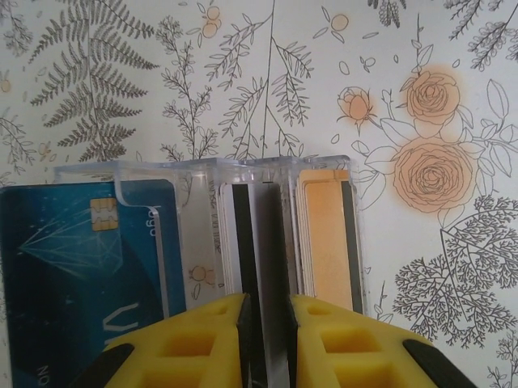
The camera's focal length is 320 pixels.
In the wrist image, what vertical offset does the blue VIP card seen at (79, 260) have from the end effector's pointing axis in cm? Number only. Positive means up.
0.9
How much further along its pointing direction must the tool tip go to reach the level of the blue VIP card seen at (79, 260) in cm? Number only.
1.2
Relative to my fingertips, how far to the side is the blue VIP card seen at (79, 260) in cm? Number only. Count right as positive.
-6.0
